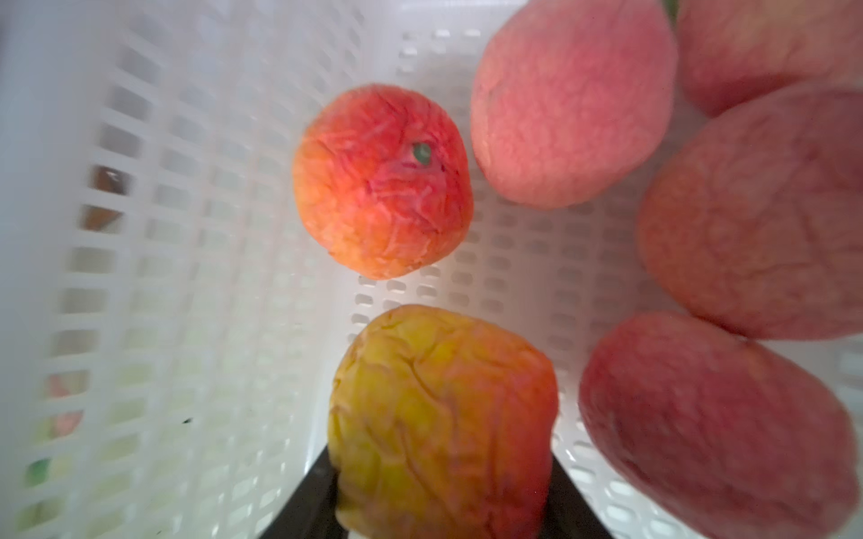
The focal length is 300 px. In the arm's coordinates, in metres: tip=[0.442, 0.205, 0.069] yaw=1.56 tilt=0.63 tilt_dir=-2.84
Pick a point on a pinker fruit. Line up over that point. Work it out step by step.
Pinker fruit: pixel (382, 180)
Going straight down, the gripper lands at: (435, 439)
Error right in the image ≈ -0.013 m
Error up in the image ≈ 0.074 m
Image right, in the arm's axes = (cos(yaw), sin(yaw)) = (cos(1.56), sin(1.56)) = (0.011, 1.000)
Image up, in the arm's axes = (-sin(yaw), cos(yaw)) = (-1.000, 0.011)
Move = error right × image right + error up × image up = -0.013 × (0.011, 1.000) + 0.074 × (-1.000, 0.011) = (-0.074, -0.012) m
Target = tip + move = (0.442, 0.205) + (-0.074, -0.012) = (0.368, 0.193) m
Length of the move = √((-0.074)² + (-0.012)²) = 0.075 m
Already lined up (within 0.02 m)? 0.075 ≥ 0.02, so no
